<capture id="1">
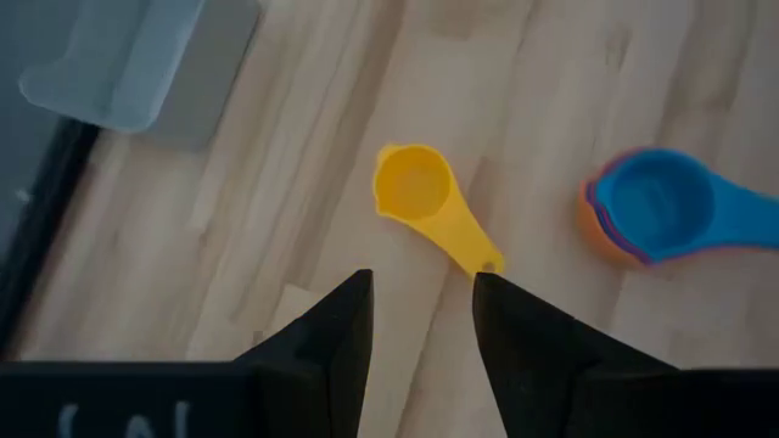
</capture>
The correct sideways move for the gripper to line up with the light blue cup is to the right.
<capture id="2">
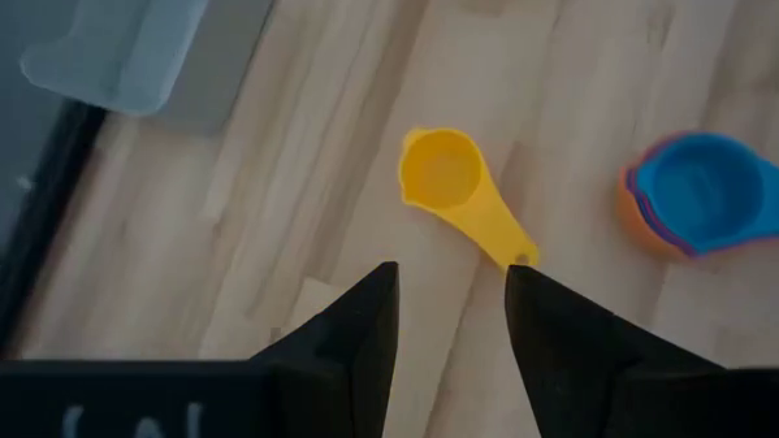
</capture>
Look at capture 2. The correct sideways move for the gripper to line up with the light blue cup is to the right.
